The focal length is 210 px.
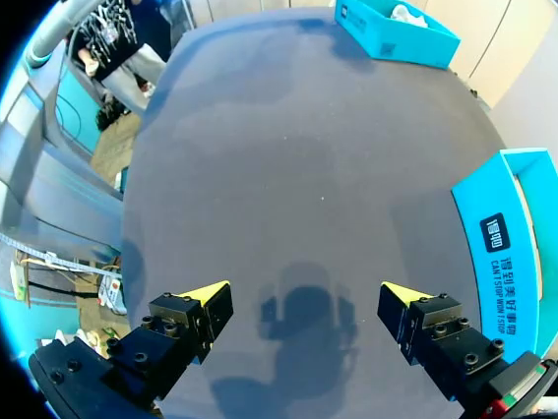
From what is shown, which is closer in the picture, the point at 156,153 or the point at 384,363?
the point at 384,363

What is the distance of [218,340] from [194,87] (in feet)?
1.84

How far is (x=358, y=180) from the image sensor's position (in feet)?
1.01

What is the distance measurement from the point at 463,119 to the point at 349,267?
476 mm

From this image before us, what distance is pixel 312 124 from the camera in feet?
1.16

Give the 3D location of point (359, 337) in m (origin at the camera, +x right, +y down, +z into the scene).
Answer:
(0.108, 0.183, 0.235)

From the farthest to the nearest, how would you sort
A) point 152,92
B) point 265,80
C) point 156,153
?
point 152,92 → point 265,80 → point 156,153

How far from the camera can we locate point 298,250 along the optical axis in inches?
11.28

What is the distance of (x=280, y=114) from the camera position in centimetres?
36.9

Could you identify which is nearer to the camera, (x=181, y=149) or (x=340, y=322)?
(x=340, y=322)

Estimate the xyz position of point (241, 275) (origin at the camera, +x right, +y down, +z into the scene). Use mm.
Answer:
(-55, 95, 285)

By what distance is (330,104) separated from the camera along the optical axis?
365 millimetres

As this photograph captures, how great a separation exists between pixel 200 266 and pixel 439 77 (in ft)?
2.53

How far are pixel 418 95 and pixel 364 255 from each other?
1.348ft

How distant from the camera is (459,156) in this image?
0.977ft

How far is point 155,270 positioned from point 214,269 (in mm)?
118

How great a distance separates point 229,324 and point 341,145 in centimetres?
33.9

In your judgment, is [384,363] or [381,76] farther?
[381,76]

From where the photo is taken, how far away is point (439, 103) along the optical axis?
34.7 cm

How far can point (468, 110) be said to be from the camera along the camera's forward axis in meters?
0.34

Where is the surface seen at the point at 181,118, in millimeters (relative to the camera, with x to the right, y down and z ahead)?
(-230, -206, 406)

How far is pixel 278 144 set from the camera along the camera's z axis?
0.35m

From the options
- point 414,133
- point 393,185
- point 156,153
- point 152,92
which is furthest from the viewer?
point 152,92
